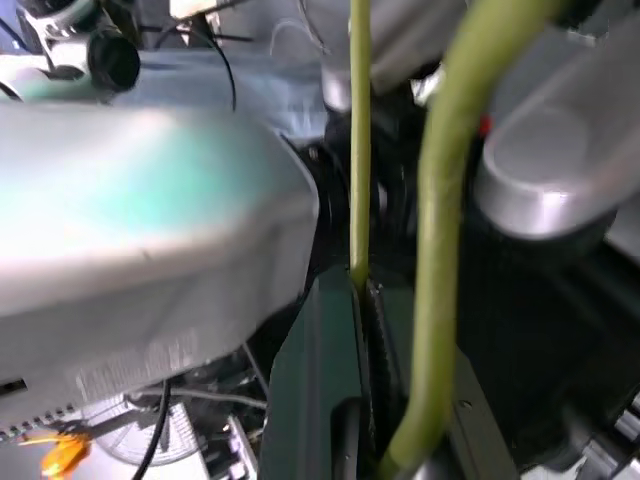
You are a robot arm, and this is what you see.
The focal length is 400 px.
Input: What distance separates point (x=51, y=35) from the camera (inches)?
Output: around 14.8in
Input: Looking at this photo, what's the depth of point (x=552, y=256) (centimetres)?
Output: around 27.0cm
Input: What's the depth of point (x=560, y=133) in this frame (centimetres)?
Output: around 24.0cm
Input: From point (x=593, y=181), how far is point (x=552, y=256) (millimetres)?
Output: around 61mm
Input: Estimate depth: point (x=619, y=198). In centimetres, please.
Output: around 24.0cm
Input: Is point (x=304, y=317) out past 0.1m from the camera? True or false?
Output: false
